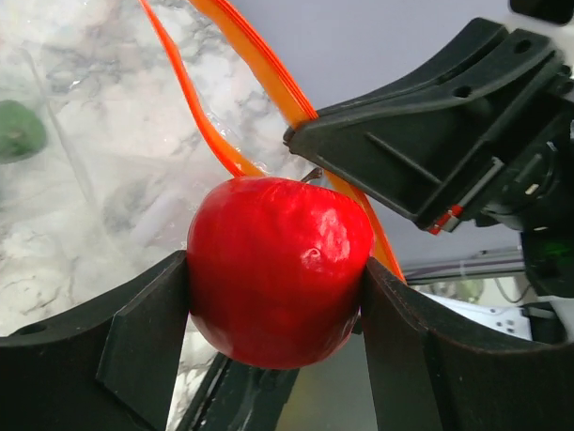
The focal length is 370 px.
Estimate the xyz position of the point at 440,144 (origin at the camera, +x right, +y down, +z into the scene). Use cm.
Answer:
(7.6, -3.5, 18.2)

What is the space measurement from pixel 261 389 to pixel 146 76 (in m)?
0.424

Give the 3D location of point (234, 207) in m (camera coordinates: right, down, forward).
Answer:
(-0.017, -0.003, 0.122)

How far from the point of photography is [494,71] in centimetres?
16.3

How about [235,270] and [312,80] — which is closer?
[235,270]

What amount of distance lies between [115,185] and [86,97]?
0.307 ft

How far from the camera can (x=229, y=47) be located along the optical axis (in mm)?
572

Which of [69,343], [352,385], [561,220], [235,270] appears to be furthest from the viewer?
[352,385]

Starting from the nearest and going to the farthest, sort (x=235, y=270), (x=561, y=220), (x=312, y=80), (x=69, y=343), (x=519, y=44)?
(x=69, y=343)
(x=235, y=270)
(x=519, y=44)
(x=561, y=220)
(x=312, y=80)

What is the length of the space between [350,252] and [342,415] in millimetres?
622

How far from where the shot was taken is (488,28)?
0.590 ft

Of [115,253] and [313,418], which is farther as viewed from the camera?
[313,418]

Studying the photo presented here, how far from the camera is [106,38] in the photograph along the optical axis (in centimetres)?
40.5

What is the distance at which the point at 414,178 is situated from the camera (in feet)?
0.624

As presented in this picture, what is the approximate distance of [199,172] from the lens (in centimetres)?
47.9

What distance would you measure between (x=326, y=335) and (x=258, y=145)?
1.615 ft

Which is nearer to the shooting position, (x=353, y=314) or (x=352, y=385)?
(x=353, y=314)

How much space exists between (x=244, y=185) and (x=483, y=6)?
0.521 meters

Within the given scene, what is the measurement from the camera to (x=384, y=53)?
0.569 m

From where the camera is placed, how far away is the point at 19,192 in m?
0.312

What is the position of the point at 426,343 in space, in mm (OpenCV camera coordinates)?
(28, 25, 72)

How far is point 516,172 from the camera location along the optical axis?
0.589ft

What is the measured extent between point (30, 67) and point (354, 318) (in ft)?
1.225
